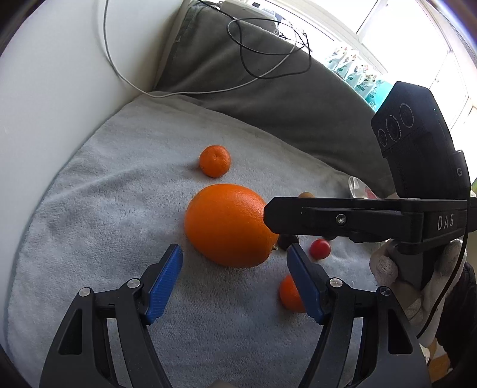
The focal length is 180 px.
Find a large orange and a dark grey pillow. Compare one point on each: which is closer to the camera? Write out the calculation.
Large orange: at (224, 225), depth ≈ 11.6 cm
Dark grey pillow: at (312, 111), depth ≈ 33.7 cm
Compare the depths: 11.6 < 33.7
Closer: large orange
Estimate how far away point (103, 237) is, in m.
0.111
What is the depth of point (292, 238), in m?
0.181
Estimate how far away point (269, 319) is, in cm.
12.6
